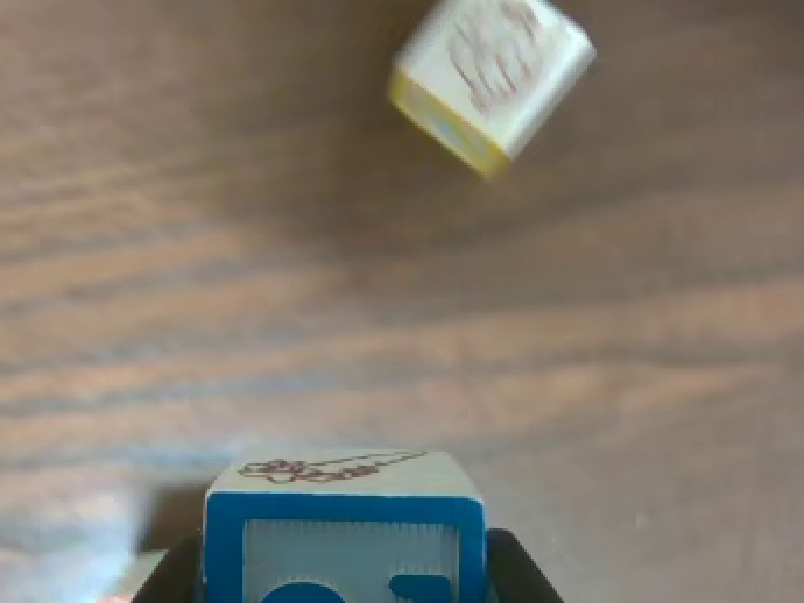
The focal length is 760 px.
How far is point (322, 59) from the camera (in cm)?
18.9
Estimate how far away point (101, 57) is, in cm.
19.1
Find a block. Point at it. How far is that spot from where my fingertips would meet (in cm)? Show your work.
Where the fingertips would meet: pixel (329, 595), depth ≈ 9.5 cm
Block: pixel (490, 64), depth ≈ 15.9 cm
Forward = object depth - fingertip depth = 15.9 - 9.5 = 6.4 cm
Right of the fingertips ≈ 3.4 cm
Down from the fingertips ≈ -8.9 cm
Total distance = √(forward² + right² + down²) = √(6.4² + 3.4² + (-8.9)²) = 11.5 cm
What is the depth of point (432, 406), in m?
0.19
